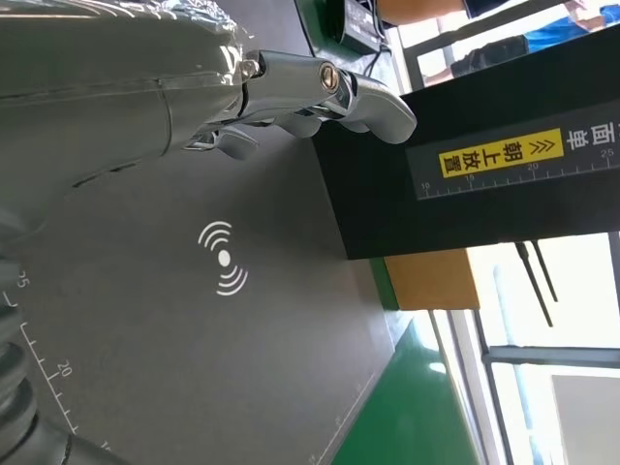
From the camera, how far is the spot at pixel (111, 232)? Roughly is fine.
About 24 centimetres.
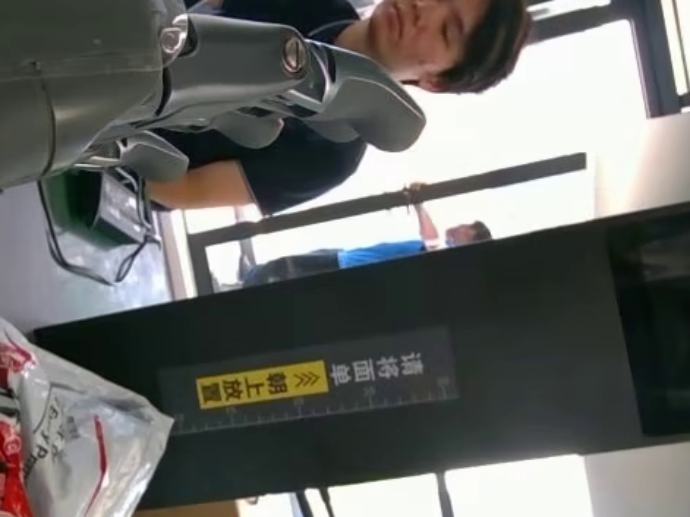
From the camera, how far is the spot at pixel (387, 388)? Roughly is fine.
About 44 centimetres.
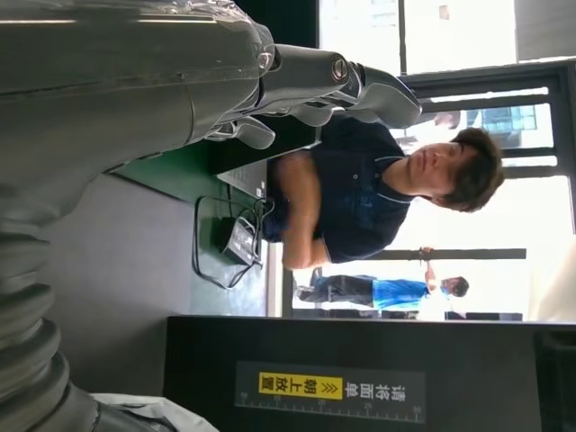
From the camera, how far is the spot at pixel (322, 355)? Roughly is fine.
About 42 centimetres.
